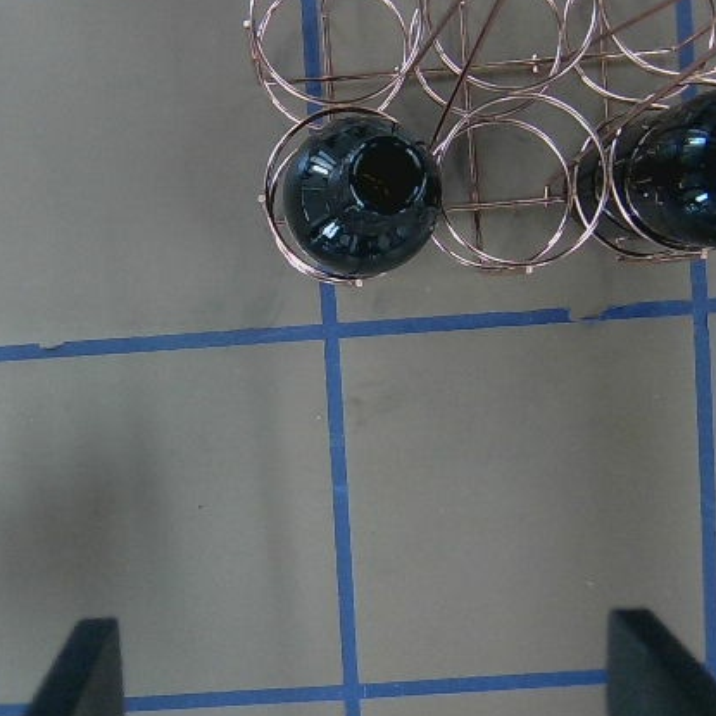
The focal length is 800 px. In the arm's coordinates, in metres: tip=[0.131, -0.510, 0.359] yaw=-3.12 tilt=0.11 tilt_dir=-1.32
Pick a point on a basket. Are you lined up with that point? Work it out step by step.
Basket: at (502, 28)
Going straight down, the gripper lands at: (334, 433)
Gap right in the image: about 0.114 m
Gap up in the image: about 0.258 m
Image right, in the arm's axes = (cos(yaw), sin(yaw)) = (cos(-3.12), sin(-3.12)) = (-1.000, -0.022)
Image up, in the arm's axes = (-sin(yaw), cos(yaw)) = (0.022, -1.000)
Move = gap right * image right + gap up * image up = 0.114 * (-1.000, -0.022) + 0.258 * (0.022, -1.000) = (-0.108, -0.261) m
New position = tip + move = (0.131, -0.510) + (-0.108, -0.261) = (0.023, -0.771) m
Distance to move = sqrt((-0.108)^2 + (-0.261)^2) = 0.282 m
Lined up (within 0.02 m)? 0.282 >= 0.02, so no
